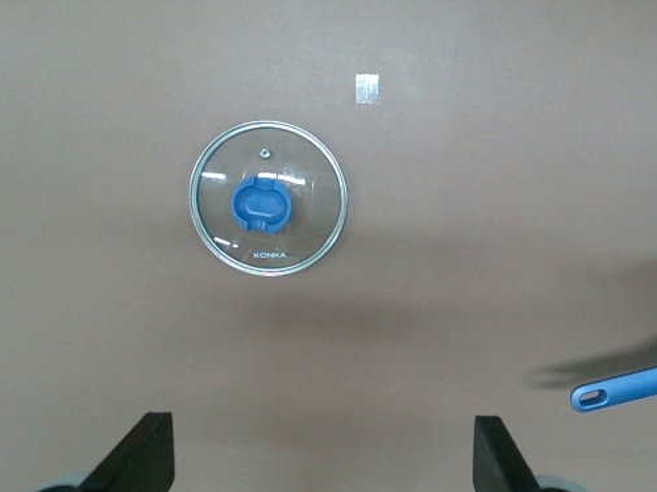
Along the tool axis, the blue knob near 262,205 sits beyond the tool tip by 35.6 cm.
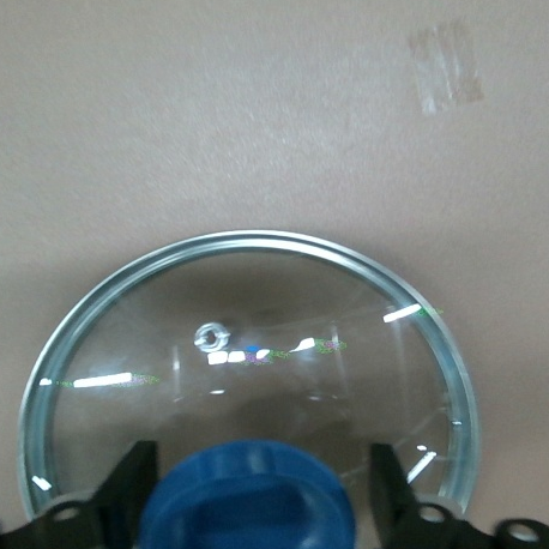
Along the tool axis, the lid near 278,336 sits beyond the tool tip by 1.4 cm.
